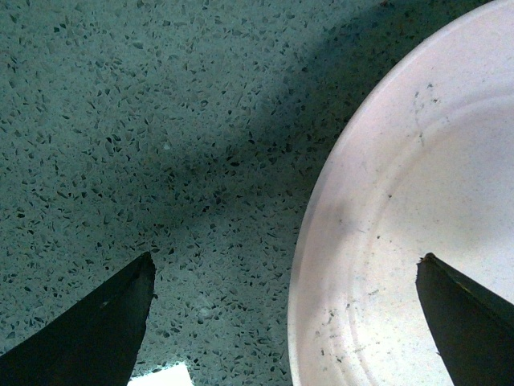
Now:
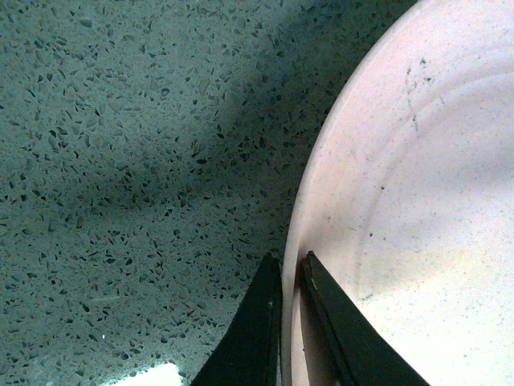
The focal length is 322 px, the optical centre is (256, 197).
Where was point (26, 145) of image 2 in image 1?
[86, 150]
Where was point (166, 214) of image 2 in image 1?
[204, 210]
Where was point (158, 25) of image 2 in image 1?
[199, 46]
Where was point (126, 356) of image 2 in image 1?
[167, 334]
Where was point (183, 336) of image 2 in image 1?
[217, 318]
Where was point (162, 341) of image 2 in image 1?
[199, 322]
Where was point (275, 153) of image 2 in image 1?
[300, 157]
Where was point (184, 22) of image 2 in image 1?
[221, 43]
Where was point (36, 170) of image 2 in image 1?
[95, 171]
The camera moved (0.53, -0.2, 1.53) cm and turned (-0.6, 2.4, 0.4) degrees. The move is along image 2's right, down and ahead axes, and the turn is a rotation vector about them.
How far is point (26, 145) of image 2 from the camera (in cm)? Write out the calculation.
Match in image 1: (86, 150)
Lens distortion: small
With the camera's turn undone = (86, 150) rotated by (0.6, -2.4, -0.4) degrees = (68, 147)
Shift in x = 68 - 26 = 42 px
Pixels from centre = 68 - 256 = -188 px
Depth = (focal length * move right - pixels from centre * move ahead) / shift = (322 * 0.53 - (-188) * 1.53) / 42 = (170.66 - (-287.64)) / 42 = 458.3 / 42 = 10.9 cm
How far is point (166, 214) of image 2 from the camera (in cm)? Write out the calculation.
Match in image 1: (204, 210)
Lens distortion: small
With the camera's turn undone = (204, 210) rotated by (0.6, -2.4, -0.4) degrees = (190, 207)
Shift in x = 190 - 166 = 24 px
Pixels from centre = 190 - 256 = -66 px
Depth = (focal length * move right - pixels from centre * move ahead) / shift = (322 * 0.53 - (-66) * 1.53) / 24 = (170.66 - (-100.98)) / 24 = 271.64 / 24 = 11.3 cm
